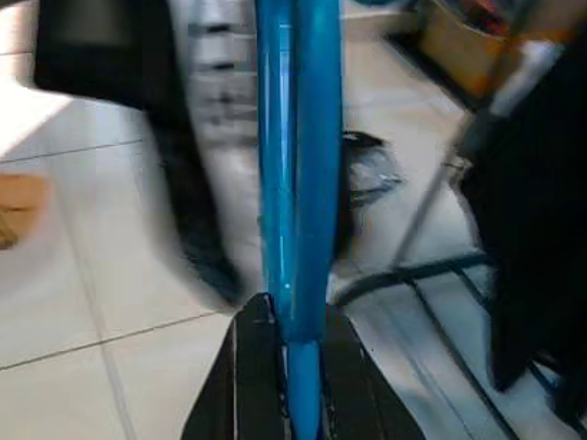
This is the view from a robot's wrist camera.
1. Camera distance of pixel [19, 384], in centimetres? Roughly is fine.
roughly 93 cm
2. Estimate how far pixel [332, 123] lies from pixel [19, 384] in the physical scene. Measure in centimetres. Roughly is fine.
roughly 103 cm
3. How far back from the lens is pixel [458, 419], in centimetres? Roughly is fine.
roughly 104 cm
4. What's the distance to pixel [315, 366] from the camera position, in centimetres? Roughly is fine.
roughly 8 cm
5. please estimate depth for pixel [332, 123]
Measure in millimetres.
roughly 67 mm
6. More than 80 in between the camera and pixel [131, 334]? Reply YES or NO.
NO
